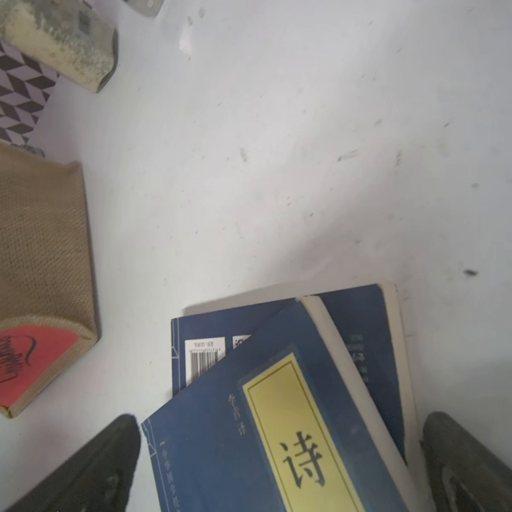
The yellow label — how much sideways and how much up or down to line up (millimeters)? 18 millimetres right / 14 millimetres down
